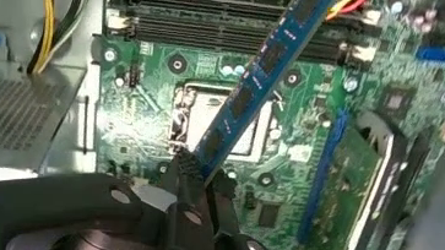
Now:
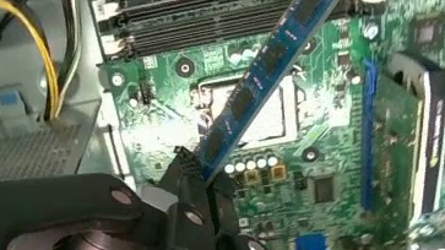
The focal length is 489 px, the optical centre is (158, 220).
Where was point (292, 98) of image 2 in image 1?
[265, 123]
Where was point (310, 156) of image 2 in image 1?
[266, 181]
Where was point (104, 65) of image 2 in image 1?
[101, 37]
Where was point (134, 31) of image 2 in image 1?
[140, 13]
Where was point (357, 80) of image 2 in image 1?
[327, 124]
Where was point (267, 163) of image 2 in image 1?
hidden
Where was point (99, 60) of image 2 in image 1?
[98, 31]
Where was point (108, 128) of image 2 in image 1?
[85, 99]
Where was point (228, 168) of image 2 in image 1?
hidden
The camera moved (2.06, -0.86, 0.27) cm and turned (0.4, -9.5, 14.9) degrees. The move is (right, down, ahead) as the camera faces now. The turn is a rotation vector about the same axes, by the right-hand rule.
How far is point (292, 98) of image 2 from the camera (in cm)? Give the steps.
Same point in image 1: (265, 123)
Lens distortion: small
Without the rotation = (265, 123) rotated by (-0.4, 9.5, -14.9) degrees = (323, 86)
Shift in x = 323 - 292 = 31 px
Pixels from centre = 323 - 158 = 165 px
Depth = (focal length · move right - pixels from centre · move ahead) / shift = (489 · 2.06 - 165 · 0.27) / 31 = (1007.34 - 44.55) / 31 = 962.79 / 31 = 31.1 cm
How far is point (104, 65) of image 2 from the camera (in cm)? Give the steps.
Same point in image 1: (101, 37)
Lens distortion: small
Without the rotation = (101, 37) rotated by (-0.4, 9.5, -14.9) degrees = (138, 53)
Shift in x = 138 - 104 = 34 px
Pixels from centre = 138 - 158 = -20 px
Depth = (focal length · move right - pixels from centre · move ahead) / shift = (489 · 2.06 - (-20) · 0.27) / 34 = (1007.34 - (-5.4)) / 34 = 1012.74 / 34 = 29.8 cm
